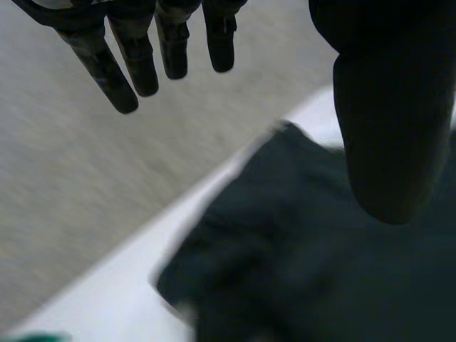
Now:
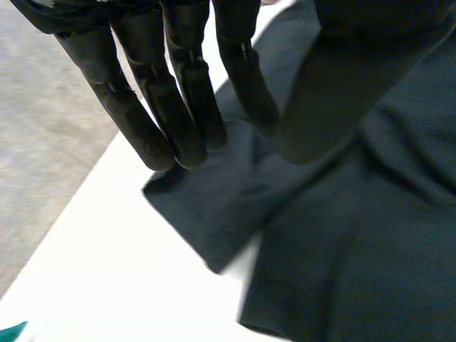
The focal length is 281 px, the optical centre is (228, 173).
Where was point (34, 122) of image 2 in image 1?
[139, 156]
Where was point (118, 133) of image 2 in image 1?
[200, 184]
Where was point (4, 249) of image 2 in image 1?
[74, 255]
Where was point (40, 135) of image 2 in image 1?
[140, 168]
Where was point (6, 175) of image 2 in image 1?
[101, 193]
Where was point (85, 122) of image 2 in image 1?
[177, 167]
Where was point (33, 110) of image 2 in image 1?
[142, 146]
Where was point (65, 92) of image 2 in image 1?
[172, 139]
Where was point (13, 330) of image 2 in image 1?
[56, 339]
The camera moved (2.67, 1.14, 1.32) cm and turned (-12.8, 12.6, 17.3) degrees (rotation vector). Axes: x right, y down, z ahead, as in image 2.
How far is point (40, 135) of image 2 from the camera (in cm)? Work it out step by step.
In image 1: (140, 168)
Lens distortion: small
Without the rotation = (140, 168) rotated by (12.8, -12.6, -17.3) degrees = (57, 141)
Shift in x = 57 - 40 = 17 px
Pixels from centre = 57 - 228 = -171 px
Depth = (focal length * move right - pixels from centre * move ahead) / shift = (281 * 2.67 - (-171) * 1.32) / 17 = (750.27 - (-225.72)) / 17 = 975.99 / 17 = 57.4 cm
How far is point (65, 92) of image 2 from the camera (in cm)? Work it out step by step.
In image 1: (172, 139)
Lens distortion: small
Without the rotation = (172, 139) rotated by (12.8, -12.6, -17.3) degrees = (81, 99)
Shift in x = 81 - 65 = 16 px
Pixels from centre = 81 - 228 = -147 px
Depth = (focal length * move right - pixels from centre * move ahead) / shift = (281 * 2.67 - (-147) * 1.32) / 16 = (750.27 - (-194.04)) / 16 = 944.31 / 16 = 59.0 cm
